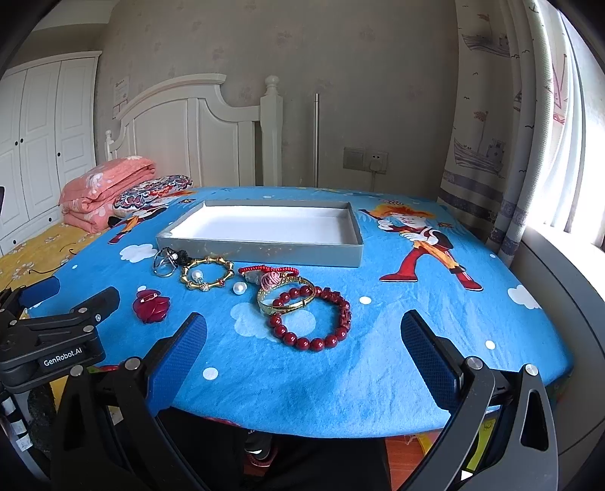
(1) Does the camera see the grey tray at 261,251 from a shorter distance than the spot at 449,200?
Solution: yep
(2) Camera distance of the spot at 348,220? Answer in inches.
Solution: 15.7
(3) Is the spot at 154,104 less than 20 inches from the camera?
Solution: nope
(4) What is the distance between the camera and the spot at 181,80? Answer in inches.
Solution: 32.4
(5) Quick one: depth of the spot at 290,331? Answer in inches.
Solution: 8.0
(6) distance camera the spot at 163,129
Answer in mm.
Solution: 1021
